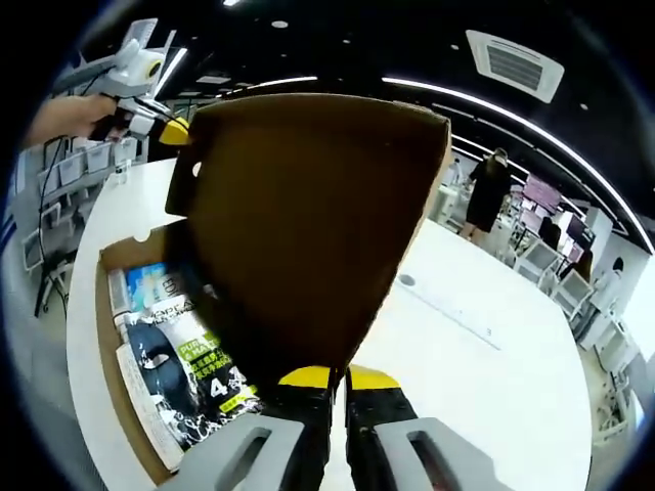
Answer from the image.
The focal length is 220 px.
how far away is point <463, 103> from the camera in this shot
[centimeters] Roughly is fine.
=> That's 316 cm.
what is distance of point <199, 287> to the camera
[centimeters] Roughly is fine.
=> 21 cm.
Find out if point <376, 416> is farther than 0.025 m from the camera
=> yep
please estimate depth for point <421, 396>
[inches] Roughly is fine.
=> Close to 9 in.
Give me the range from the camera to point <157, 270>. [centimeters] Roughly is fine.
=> About 22 cm from the camera.
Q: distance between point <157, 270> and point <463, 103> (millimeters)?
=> 5450 mm
